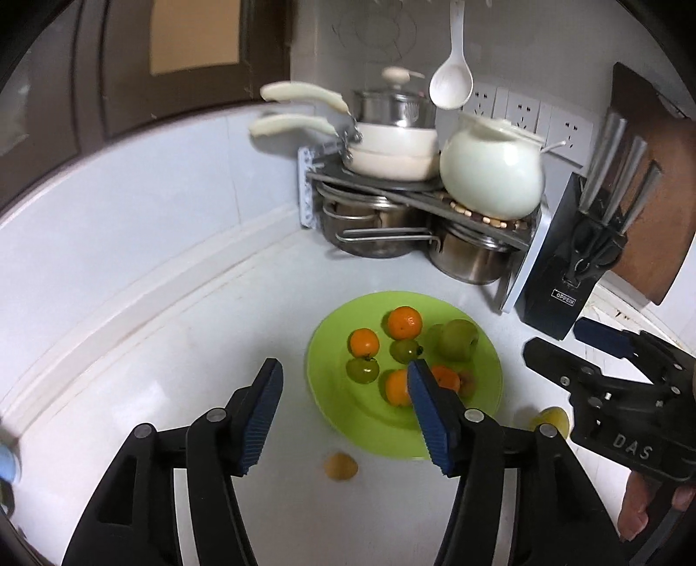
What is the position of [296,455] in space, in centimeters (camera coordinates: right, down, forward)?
(-4.5, 14.9, 21.5)

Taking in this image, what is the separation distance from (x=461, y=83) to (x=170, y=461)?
491 mm

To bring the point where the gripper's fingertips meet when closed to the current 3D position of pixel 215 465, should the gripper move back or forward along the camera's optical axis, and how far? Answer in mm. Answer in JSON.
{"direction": "back", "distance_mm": 78}

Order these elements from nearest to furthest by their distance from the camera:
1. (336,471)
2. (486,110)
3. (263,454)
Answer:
(336,471), (263,454), (486,110)

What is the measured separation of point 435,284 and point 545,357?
0.30 metres

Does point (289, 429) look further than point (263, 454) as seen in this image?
Yes

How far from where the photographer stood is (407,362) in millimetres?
282

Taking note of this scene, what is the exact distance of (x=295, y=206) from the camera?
49.5 cm

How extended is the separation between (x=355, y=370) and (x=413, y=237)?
22.2cm

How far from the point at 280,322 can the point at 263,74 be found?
444 millimetres

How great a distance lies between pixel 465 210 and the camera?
0.32 m

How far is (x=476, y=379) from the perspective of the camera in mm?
265

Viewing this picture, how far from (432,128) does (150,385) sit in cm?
53.9

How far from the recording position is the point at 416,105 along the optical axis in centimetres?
31.7

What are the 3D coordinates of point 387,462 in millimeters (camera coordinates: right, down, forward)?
(39, 155, 212)

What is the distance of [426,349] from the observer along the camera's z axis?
30.7cm

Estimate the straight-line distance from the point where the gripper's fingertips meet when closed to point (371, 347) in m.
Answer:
0.15

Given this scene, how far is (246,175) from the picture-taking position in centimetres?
38.1

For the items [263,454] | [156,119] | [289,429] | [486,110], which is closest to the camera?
[263,454]

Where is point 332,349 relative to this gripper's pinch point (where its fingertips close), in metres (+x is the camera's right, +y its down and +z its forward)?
(-0.014, 0.025, 0.163)

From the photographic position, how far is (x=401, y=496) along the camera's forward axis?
0.19 m

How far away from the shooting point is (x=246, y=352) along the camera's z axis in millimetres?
301

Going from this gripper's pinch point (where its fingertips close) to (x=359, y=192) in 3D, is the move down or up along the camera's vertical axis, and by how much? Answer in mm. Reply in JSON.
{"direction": "up", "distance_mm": 191}

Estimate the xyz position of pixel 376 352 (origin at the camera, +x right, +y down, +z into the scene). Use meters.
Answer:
(0.034, 0.062, 0.286)

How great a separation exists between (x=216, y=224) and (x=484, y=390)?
43.8cm

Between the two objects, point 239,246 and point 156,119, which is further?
point 239,246
